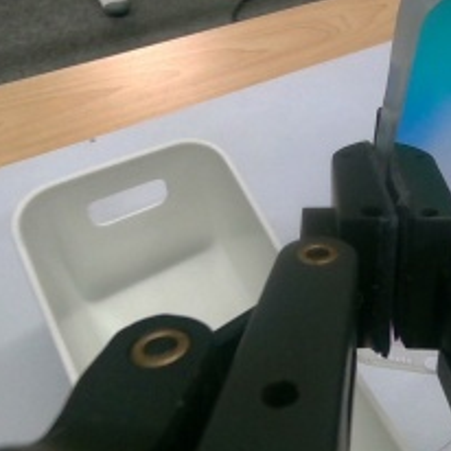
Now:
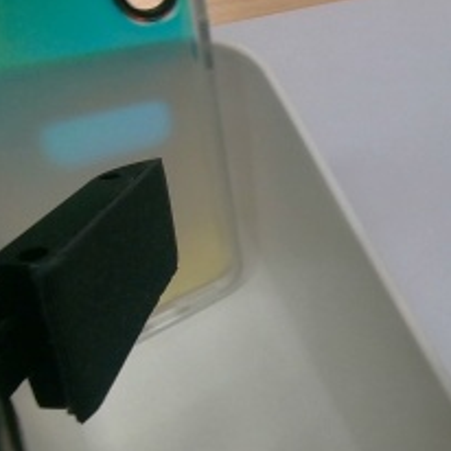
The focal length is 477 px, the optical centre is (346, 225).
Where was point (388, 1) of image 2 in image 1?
[335, 65]
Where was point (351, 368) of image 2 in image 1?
hidden
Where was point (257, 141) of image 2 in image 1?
[226, 198]
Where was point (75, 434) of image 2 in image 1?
hidden
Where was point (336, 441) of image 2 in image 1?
hidden
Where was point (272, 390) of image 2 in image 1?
hidden
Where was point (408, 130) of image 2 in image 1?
hidden
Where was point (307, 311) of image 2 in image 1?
hidden
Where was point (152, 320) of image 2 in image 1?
hidden
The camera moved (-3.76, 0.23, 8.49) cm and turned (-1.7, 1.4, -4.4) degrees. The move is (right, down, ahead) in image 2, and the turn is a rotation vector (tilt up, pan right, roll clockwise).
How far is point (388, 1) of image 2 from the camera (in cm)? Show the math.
Same point in image 1: (335, 65)
Lens distortion: small
With the camera's turn undone = (335, 65) rotated by (1.7, -1.4, 4.4) degrees = (336, 48)
Parallax in x = 336 - 388 = -52 px
Pixels from centre = 336 - 346 = -10 px
Depth = (focal length × move right - pixels from centre × move ahead) / parallax = (477 × (-3.76) - (-10) × 8.49) / (-52) = (-1793.52 - (-84.9)) / (-52) = -1708.62 / (-52) = 32.9 cm
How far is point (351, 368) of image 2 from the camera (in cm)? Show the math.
Same point in image 1: hidden, so can't triangulate
Depth by eye ≈ 16.8 cm
